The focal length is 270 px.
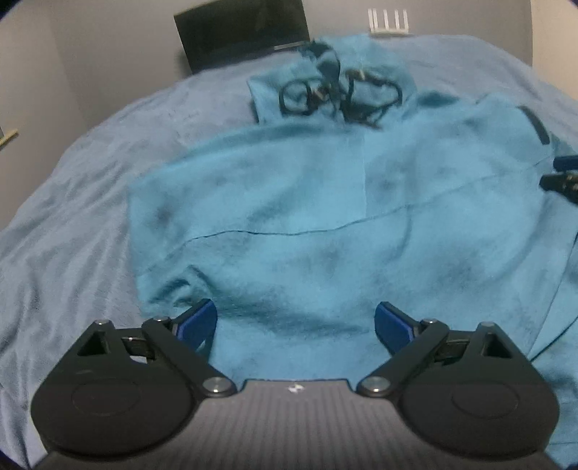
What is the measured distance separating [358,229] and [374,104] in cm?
25.2

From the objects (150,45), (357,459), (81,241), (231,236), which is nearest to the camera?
(357,459)

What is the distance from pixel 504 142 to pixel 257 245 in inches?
11.12

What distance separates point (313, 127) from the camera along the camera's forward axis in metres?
0.305

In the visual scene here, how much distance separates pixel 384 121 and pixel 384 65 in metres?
0.139

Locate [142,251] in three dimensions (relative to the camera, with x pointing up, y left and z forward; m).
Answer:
(-0.009, 0.122, 0.193)

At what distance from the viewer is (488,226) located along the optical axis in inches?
6.20

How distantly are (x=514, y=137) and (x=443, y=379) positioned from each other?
304 mm

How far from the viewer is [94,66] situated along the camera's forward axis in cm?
128.4

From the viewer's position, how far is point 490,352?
72 millimetres

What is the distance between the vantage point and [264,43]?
1.348m

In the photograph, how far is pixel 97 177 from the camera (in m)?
0.387

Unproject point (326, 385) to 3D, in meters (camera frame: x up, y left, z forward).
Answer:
(-0.037, -0.008, 0.060)

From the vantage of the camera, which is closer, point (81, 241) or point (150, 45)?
point (81, 241)

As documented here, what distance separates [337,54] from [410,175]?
0.300m

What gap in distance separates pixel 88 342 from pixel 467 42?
962 millimetres

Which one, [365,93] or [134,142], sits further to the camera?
[134,142]

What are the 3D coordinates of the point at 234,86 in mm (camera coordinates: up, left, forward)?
(375, 146, 573)

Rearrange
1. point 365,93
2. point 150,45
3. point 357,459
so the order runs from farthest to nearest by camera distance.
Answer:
point 150,45 > point 365,93 > point 357,459

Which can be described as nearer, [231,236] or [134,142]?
[231,236]

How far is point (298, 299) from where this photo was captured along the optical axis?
0.482 feet

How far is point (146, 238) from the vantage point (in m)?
0.201

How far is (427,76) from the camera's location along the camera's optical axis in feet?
1.464
